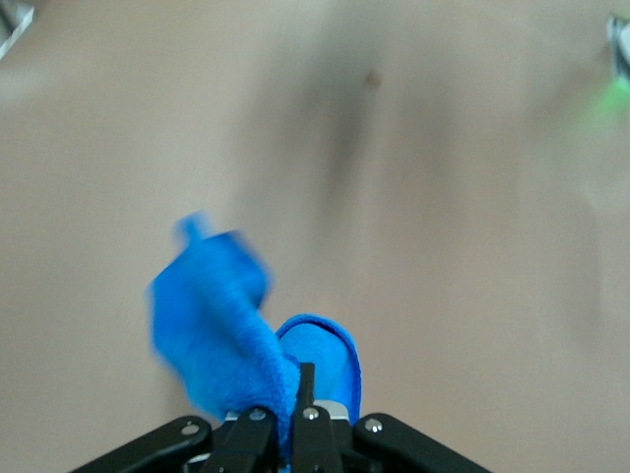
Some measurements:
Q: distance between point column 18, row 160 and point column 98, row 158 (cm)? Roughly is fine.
Estimated: 8 cm.

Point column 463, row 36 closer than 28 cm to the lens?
No.

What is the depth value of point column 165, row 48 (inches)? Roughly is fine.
I'd say 20 in.

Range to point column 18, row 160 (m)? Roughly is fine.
Roughly 0.40 m.

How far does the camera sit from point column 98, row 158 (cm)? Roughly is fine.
Close to 42 cm.

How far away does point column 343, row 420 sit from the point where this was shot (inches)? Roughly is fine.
Its depth is about 5 in.

